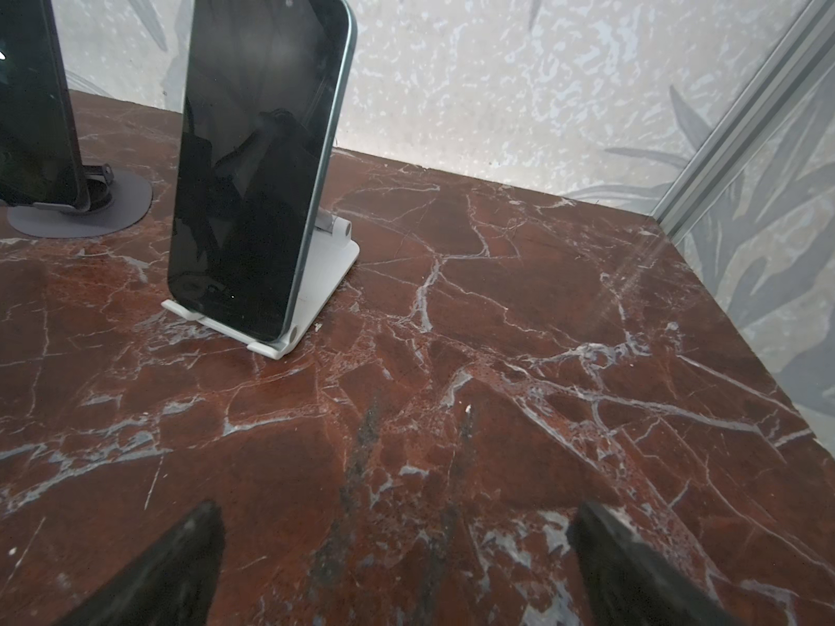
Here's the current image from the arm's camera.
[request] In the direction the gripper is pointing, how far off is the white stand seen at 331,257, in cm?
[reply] ~18cm.
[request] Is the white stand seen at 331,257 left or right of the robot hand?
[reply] Left.
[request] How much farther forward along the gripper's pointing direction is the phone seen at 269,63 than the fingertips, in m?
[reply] ~0.12m.
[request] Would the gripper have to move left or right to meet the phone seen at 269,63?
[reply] Left.
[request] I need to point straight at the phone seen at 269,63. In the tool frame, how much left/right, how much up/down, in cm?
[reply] Left: 5cm, up: 11cm.
